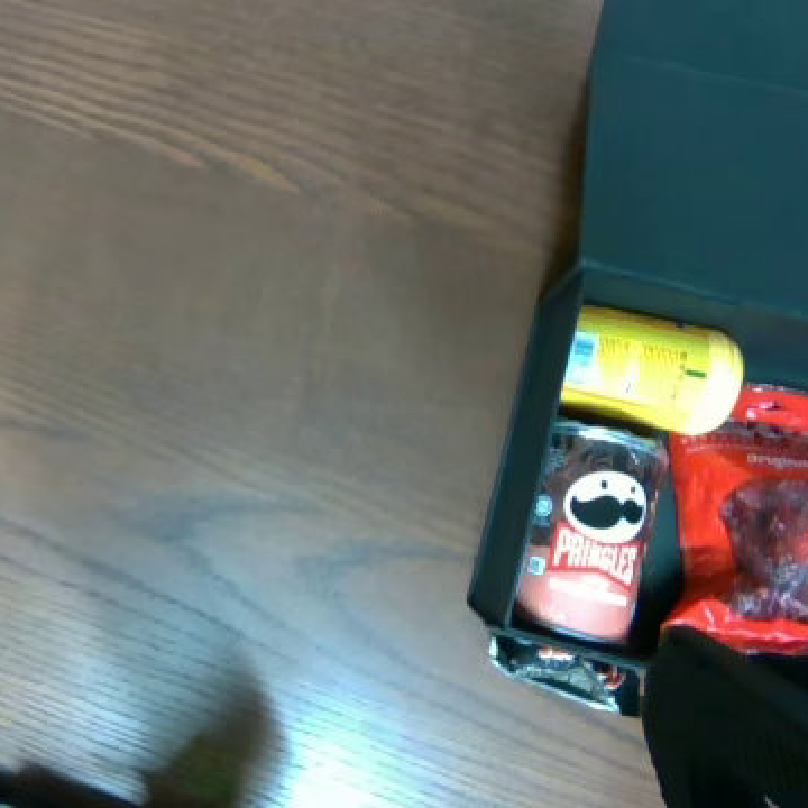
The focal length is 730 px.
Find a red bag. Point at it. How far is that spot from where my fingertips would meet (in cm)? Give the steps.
Where the fingertips would meet: at (295, 662), depth: about 9.5 cm
Red bag: at (775, 474), depth: about 37.3 cm
Forward = object depth - fingertip depth = 37.3 - 9.5 = 27.8 cm
Right of the fingertips: about 24.5 cm
Down from the fingertips: about 0.3 cm
Total distance = sqrt(forward^2 + right^2 + down^2) = sqrt(27.8^2 + 24.5^2 + 0.3^2) = 37.1 cm
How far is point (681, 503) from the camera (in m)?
0.399
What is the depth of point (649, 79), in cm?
43.5
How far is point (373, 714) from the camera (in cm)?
41.7
